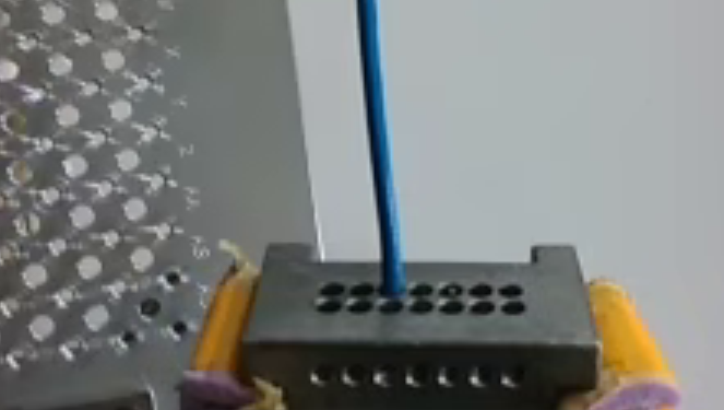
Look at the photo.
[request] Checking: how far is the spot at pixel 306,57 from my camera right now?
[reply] It's 43.4 cm away.
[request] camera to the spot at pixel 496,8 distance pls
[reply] It's about 45.8 cm away.
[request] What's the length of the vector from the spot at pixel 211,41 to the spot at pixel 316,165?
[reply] The distance is about 7.2 cm.
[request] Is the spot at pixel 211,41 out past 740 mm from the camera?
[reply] no
